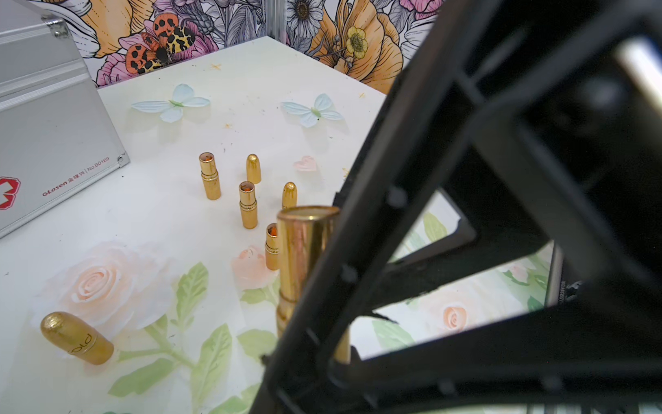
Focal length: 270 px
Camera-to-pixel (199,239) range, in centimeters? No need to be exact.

31 centimetres

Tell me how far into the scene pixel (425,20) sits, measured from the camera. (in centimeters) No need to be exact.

54 centimetres

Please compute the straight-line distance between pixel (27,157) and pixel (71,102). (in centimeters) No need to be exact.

7 centimetres

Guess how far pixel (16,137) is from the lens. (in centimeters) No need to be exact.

25 centimetres

